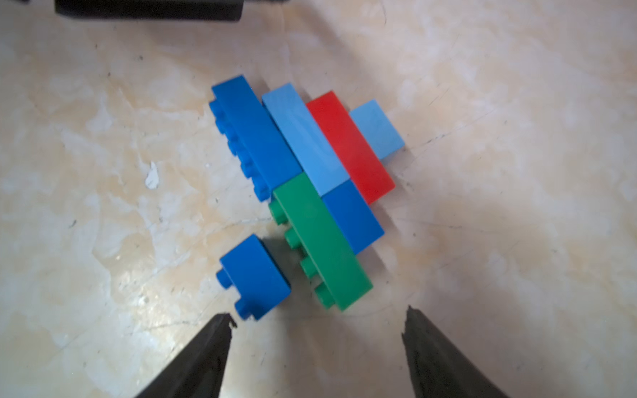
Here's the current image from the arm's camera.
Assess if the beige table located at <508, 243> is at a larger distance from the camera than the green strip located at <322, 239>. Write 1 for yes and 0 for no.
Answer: 1
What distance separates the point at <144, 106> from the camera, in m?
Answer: Approximately 0.159 m.
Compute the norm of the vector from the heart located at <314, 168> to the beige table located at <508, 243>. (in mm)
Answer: Approximately 141 mm.
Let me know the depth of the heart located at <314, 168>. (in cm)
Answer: Approximately 13.0 cm.
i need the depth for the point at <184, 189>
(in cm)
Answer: Approximately 14.9 cm.
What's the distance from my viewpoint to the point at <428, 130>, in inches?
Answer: Approximately 7.1 in.
